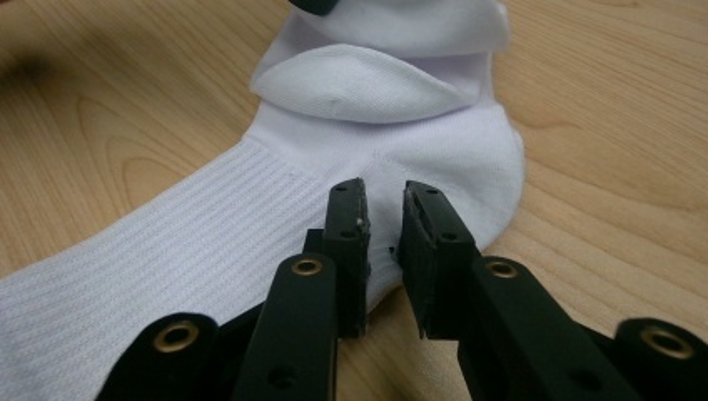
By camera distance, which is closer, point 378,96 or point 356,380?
point 356,380

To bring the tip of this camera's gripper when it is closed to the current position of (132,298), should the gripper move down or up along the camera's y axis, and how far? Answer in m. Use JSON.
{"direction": "down", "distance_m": 0.017}

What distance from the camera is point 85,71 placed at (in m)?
0.16

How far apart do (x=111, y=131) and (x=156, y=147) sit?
0.89 inches

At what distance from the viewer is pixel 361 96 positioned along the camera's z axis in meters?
0.12

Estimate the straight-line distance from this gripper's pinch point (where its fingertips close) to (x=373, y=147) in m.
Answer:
0.03

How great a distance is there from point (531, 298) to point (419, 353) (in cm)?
4.5

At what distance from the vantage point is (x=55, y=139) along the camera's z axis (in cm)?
14.1

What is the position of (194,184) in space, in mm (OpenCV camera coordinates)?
(-51, -5, 117)

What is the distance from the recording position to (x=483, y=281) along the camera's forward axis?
6.5 cm

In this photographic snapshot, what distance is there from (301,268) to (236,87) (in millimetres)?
110

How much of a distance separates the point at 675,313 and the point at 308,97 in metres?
0.13

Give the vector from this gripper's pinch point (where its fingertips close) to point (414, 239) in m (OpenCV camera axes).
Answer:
(0.005, 0.001, -0.029)

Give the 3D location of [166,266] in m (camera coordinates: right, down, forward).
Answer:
(-0.051, 0.018, 0.100)

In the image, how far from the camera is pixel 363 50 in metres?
0.12

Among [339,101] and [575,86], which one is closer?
[339,101]

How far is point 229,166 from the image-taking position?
0.12 metres

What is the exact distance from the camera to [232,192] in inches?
4.47

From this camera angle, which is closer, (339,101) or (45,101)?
(339,101)

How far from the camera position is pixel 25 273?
3.94 inches

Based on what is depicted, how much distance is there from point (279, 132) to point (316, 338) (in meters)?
0.09

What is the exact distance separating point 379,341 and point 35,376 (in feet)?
0.28

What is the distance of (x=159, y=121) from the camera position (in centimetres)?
14.4

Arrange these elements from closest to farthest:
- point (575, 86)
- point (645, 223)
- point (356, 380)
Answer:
point (356, 380)
point (645, 223)
point (575, 86)

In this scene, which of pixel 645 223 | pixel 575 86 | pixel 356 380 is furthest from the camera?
pixel 575 86

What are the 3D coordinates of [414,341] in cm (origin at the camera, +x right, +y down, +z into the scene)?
(1.7, 3.8, 9.8)

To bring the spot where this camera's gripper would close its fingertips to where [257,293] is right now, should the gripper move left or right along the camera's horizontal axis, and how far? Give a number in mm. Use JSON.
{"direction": "left", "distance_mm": 34}
